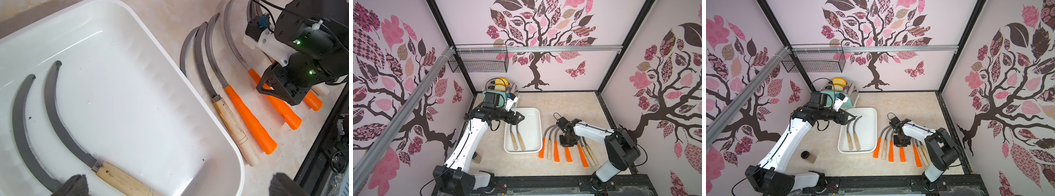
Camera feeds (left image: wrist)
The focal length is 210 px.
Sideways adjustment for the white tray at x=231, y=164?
Right: 8.6 cm.

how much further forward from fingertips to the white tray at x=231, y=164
~16.5 cm.

